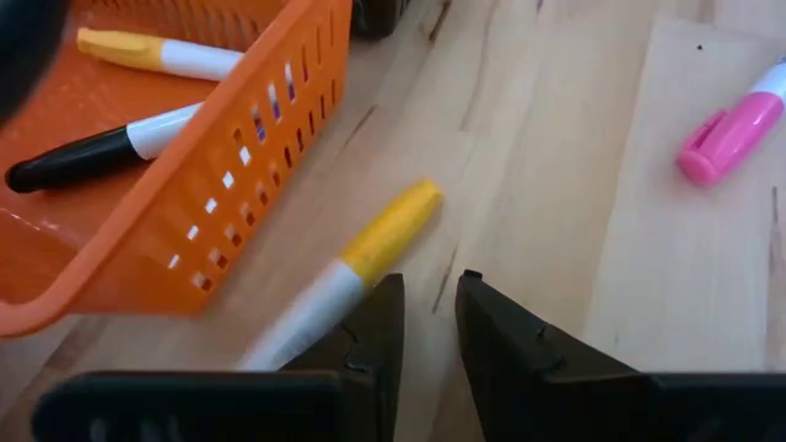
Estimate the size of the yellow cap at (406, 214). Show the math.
Actual size ≈ 3.5 cm
Endpoints: (355, 271), (434, 184)
Size in pixels = √((434 - 355)² + (271 - 184)²) = 118 px
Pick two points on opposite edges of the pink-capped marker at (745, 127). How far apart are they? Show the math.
Actual size ≈ 1.3 cm
Endpoints: (730, 110), (758, 142)
Size in pixels = √((758 - 730)² + (142 - 110)²) = 43 px
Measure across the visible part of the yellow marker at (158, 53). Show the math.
Actual size ≈ 1.2 cm
Endpoints: (155, 70), (161, 38)
Size in pixels = √((161 - 155)² + (70 - 38)²) = 33 px
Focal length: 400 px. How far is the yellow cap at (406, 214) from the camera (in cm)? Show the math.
Depth = focal length · actual size / size in pixels = 400 · 3.5 / 118 = 11.9 cm
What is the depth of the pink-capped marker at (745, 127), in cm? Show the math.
Depth = focal length · actual size / size in pixels = 400 · 1.3 / 43 = 12.1 cm
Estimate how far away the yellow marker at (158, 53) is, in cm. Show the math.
Depth = focal length · actual size / size in pixels = 400 · 1.2 / 33 = 14.5 cm
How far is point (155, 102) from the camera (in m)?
0.15
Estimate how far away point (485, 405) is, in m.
0.08
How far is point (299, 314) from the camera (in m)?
0.10
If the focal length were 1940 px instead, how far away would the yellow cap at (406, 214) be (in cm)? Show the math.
Depth = focal length · actual size / size in pixels = 1940 · 3.5 / 118 = 57.5 cm
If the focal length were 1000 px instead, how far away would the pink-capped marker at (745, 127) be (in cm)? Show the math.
Depth = focal length · actual size / size in pixels = 1000 · 1.3 / 43 = 30.2 cm
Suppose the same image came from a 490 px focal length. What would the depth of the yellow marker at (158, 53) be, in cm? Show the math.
Depth = focal length · actual size / size in pixels = 490 · 1.2 / 33 = 17.8 cm
